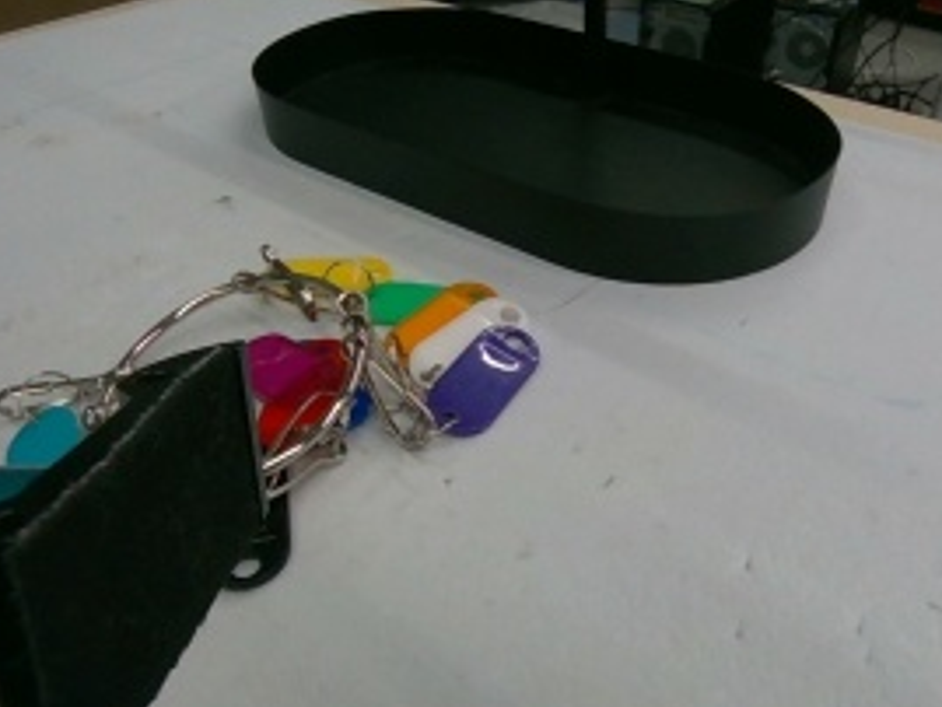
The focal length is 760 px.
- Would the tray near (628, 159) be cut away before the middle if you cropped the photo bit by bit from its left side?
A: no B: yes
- A: no
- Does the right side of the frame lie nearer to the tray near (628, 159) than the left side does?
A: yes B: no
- A: yes
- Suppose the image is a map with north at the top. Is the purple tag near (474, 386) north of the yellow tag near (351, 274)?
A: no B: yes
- A: no
